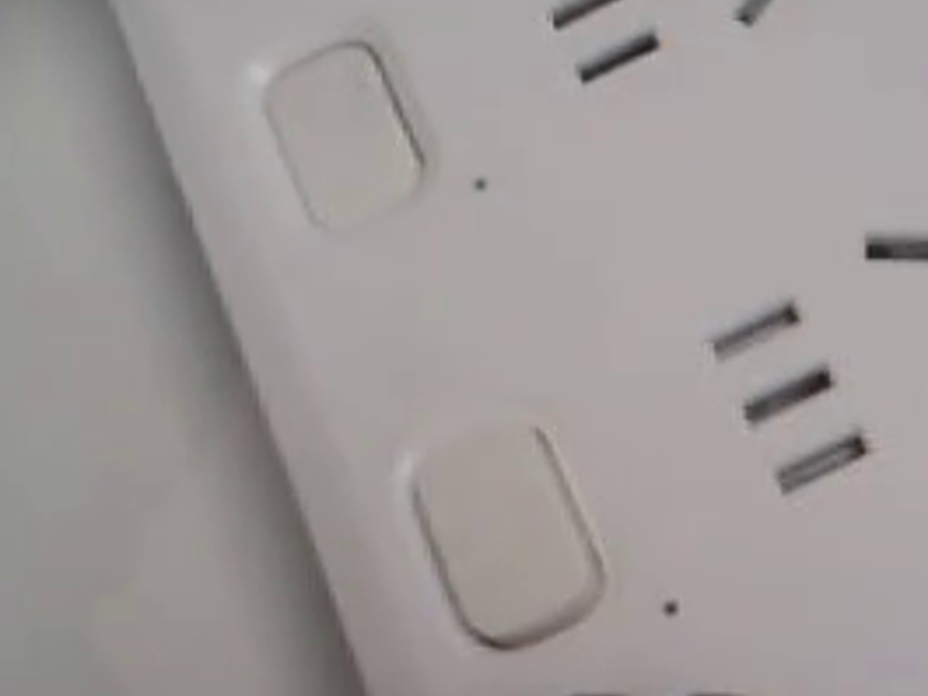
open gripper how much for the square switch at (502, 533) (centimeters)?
1.2 centimeters
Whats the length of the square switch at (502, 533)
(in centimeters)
1.8 centimeters
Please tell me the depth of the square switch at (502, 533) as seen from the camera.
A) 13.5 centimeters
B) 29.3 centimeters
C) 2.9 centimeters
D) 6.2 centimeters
A
